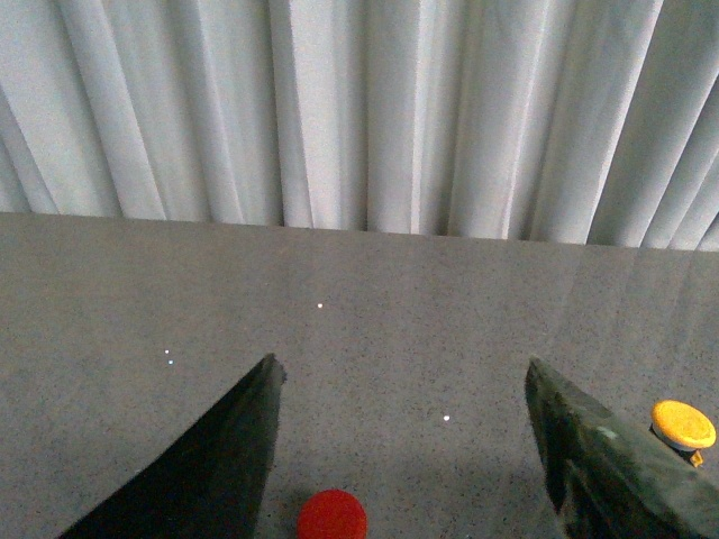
The point at 293,170 or the point at 170,374, which one's closer? Looking at the point at 170,374 and the point at 293,170, the camera sits closer to the point at 170,374.
Estimate the camera's range to the point at 497,87. Looking through the camera, the point at 497,87 is about 57.2cm away.
Compared to the point at 592,289, how much farther from the lens is the point at 30,215? The point at 30,215 sits deeper in the scene than the point at 592,289, by 17.9cm.
